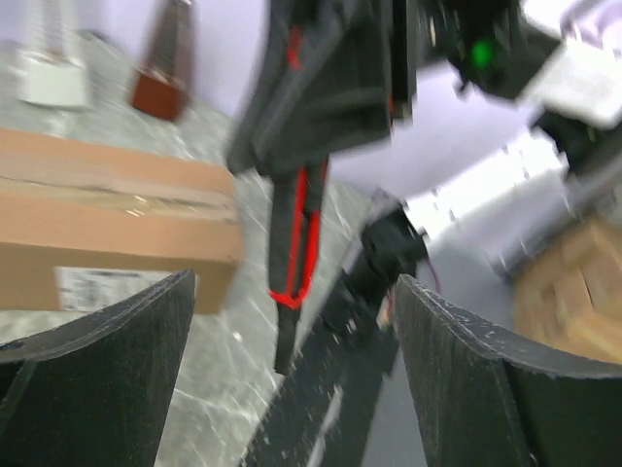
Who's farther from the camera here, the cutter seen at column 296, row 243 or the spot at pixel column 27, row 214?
The spot at pixel column 27, row 214

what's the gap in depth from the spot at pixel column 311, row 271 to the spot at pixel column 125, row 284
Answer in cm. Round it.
About 18 cm

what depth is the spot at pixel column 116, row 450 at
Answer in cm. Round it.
About 9 cm

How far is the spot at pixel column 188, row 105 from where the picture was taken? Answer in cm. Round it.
About 75 cm

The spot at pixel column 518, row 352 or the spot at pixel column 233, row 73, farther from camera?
The spot at pixel column 233, row 73

